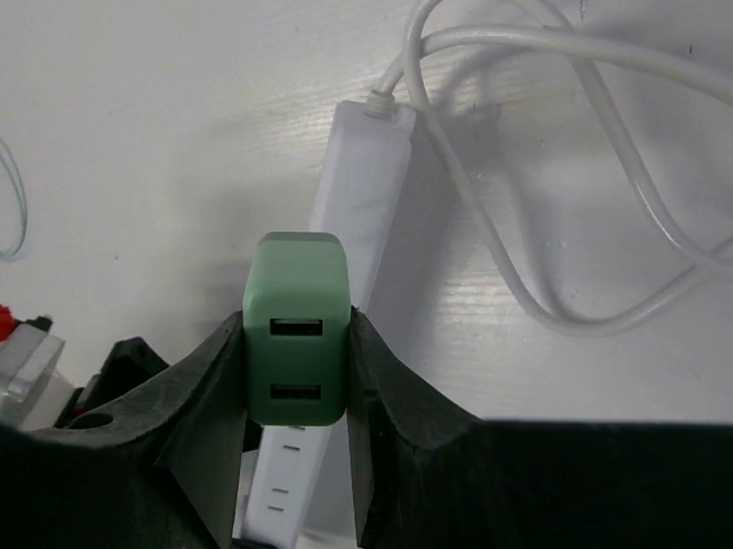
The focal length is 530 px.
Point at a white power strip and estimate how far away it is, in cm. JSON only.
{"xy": [367, 159], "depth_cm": 21.1}
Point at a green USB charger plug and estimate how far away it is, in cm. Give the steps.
Position in the image: (299, 292)
Endpoints: (244, 329), (347, 329)
Size in the image = 347 − 244 = 103 px
Real size ≈ 2.5 cm
Distance from the camera = focal length × real size ÷ size in the image = 530 × 2.5 ÷ 103 = 12.9 cm
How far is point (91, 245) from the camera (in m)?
0.42
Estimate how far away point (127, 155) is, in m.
0.37
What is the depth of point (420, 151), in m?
0.25
